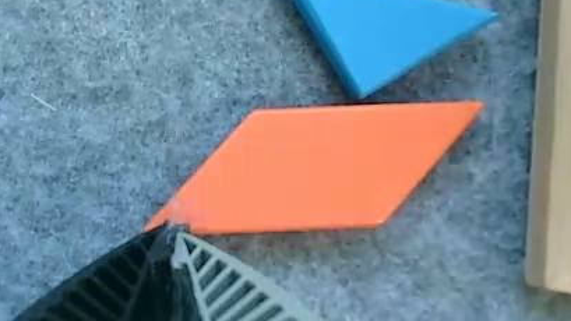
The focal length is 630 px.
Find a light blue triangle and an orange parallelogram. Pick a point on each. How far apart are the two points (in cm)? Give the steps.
Light blue triangle: pixel (379, 32), depth ~ 13.0 cm
Orange parallelogram: pixel (324, 169), depth ~ 12.7 cm
Gap in the image plane ~ 3.0 cm
Depth gap = 13.0 - 12.7 = 0.3 cm
Distance = sqrt(gap in the image plane**2 + depth gap**2) = sqrt(3.0**2 + 0.3**2) = 3.0 cm
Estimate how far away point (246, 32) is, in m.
0.139
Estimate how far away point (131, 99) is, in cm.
13.8
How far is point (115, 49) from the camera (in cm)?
13.9
